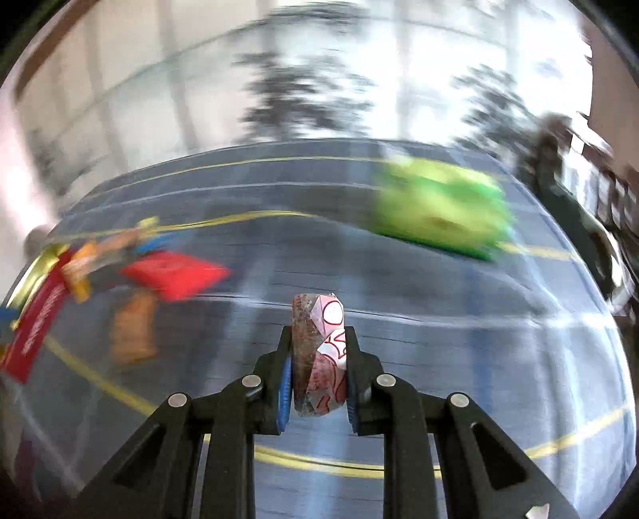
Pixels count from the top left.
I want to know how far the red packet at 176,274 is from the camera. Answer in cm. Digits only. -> 21.4
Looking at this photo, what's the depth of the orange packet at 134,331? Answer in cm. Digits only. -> 18.4
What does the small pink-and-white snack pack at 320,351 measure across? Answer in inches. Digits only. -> 0.8
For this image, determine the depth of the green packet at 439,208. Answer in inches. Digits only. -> 7.7
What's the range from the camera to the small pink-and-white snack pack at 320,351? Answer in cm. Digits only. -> 9.4
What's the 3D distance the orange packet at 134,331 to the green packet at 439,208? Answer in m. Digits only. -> 0.306
